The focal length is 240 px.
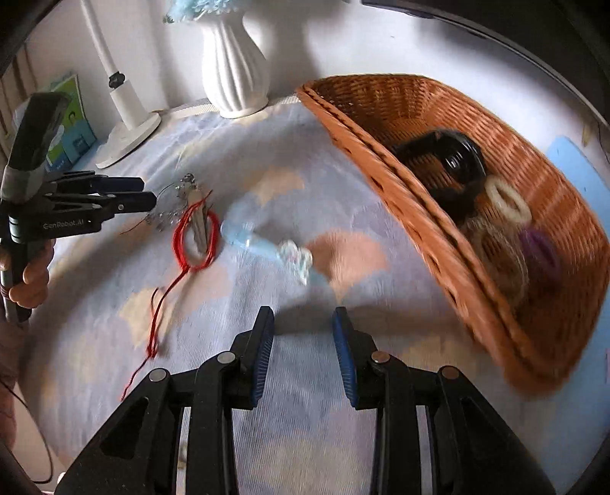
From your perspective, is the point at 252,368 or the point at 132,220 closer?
the point at 252,368

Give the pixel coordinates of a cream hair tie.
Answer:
(507, 202)

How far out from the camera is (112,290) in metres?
0.15

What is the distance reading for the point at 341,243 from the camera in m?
0.16

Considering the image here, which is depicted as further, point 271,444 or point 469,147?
point 469,147

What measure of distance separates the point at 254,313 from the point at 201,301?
38 mm

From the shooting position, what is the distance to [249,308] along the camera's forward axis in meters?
0.14

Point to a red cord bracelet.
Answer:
(195, 236)

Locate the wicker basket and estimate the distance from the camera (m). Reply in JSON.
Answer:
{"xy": [419, 213], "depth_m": 0.086}

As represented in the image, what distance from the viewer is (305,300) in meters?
0.14

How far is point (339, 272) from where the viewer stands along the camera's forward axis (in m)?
0.14

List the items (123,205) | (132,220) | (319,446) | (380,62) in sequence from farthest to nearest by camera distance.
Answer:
(380,62)
(132,220)
(123,205)
(319,446)

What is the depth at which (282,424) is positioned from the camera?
0.323 ft

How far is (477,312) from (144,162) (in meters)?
0.38

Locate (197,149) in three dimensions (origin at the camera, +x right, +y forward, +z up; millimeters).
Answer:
(-130, 248, 127)

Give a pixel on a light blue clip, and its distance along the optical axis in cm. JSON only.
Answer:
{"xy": [267, 244], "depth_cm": 15.6}

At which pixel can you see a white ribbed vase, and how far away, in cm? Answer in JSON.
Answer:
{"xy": [233, 69], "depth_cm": 21.4}

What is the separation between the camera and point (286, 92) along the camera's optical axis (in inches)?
11.83

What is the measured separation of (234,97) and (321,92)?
0.13 m

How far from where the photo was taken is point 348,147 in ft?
0.41

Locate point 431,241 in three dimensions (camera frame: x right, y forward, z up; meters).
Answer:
(0.050, 0.083, 0.005)

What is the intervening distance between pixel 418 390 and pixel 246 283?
11.5cm

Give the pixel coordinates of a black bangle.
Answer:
[450,160]
